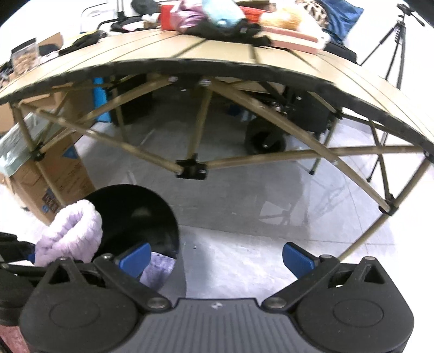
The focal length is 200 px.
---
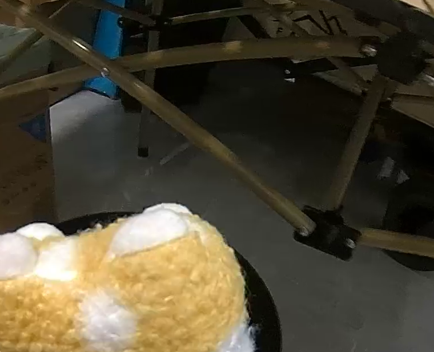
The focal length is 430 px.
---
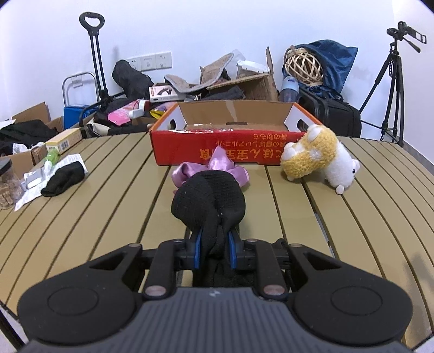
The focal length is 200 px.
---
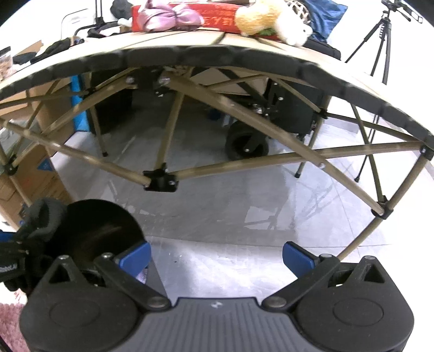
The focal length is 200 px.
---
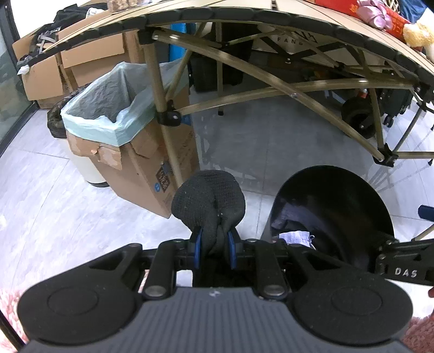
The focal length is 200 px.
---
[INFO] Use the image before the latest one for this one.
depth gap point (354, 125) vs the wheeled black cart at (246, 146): 48.9 centimetres
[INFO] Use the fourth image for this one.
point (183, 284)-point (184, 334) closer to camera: Point (184, 334)
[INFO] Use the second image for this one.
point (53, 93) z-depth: 105.8 centimetres
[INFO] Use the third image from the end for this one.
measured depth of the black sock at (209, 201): 15.4 centimetres
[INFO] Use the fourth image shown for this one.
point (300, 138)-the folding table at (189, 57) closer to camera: The folding table at (189, 57)
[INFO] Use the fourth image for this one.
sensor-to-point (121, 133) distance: 89.2 centimetres
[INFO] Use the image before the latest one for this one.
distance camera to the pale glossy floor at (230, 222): 61.4 centimetres
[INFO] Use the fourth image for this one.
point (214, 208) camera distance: 64.5 centimetres
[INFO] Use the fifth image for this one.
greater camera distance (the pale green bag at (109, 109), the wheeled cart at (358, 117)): The wheeled cart
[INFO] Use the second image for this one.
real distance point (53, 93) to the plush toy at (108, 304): 106.8 centimetres
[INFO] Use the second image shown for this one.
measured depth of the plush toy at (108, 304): 10.2 centimetres
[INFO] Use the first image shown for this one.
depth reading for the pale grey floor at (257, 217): 64.3 centimetres
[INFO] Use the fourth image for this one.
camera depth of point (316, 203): 70.4 centimetres
